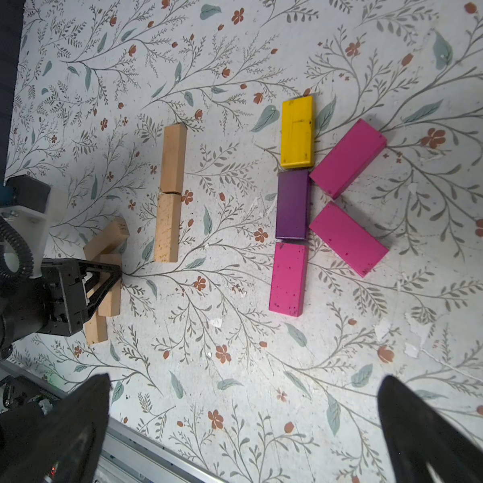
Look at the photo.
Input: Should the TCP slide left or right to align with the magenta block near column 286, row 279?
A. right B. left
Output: A
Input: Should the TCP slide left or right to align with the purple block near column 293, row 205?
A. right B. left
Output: A
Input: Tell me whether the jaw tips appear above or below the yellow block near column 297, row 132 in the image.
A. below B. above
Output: A
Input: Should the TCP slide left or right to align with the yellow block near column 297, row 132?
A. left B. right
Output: B
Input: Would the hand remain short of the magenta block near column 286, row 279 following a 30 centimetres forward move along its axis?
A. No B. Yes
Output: A
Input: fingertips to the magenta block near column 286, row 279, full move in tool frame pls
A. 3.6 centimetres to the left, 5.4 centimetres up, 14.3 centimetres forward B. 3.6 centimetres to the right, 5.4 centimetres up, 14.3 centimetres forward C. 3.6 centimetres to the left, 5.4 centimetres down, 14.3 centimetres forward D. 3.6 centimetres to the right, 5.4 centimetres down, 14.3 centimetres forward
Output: D
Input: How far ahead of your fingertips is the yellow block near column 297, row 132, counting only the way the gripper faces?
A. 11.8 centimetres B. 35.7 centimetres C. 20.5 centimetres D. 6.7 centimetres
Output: C
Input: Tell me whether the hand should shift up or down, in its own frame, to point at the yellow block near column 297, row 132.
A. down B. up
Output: B
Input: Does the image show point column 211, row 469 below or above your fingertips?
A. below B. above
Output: A
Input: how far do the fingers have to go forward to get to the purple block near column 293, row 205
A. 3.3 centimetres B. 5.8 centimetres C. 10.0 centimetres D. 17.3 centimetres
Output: D
